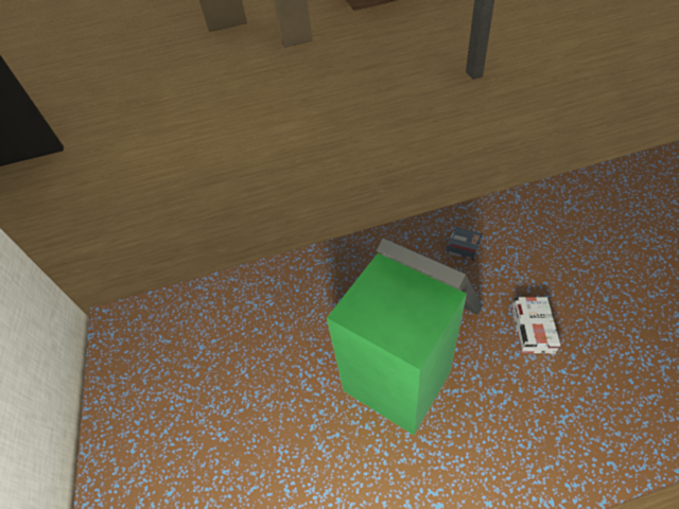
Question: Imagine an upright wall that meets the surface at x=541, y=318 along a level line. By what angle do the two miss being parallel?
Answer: 90°.

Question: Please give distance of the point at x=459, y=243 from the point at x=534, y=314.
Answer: 170 millimeters.

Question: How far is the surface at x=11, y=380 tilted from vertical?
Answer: 0°.

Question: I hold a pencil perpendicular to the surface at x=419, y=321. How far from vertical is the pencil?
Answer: 0°.

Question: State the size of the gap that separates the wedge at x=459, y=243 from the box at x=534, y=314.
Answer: 101 millimeters.

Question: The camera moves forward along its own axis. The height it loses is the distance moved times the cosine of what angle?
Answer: 40°.

